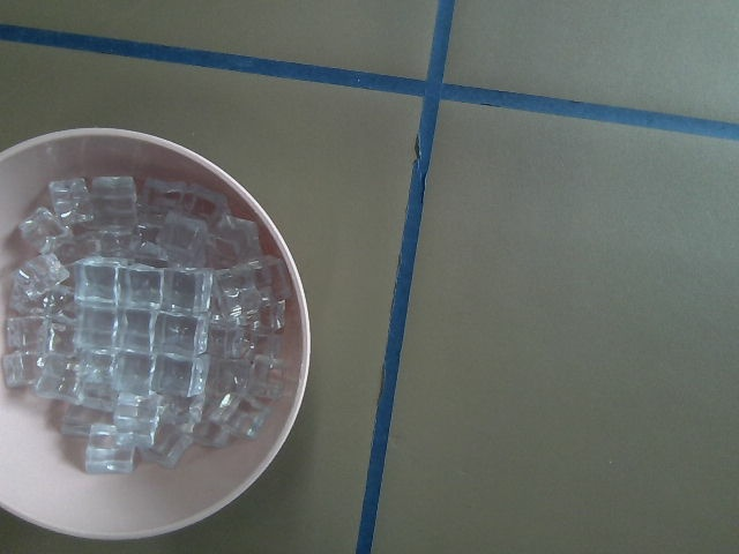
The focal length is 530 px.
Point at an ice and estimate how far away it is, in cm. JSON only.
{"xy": [42, 227], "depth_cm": 30.0}
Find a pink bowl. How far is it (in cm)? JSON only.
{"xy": [47, 489], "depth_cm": 28.6}
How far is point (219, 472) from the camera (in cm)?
29.4
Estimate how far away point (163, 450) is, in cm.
31.1
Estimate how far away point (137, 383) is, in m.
0.302
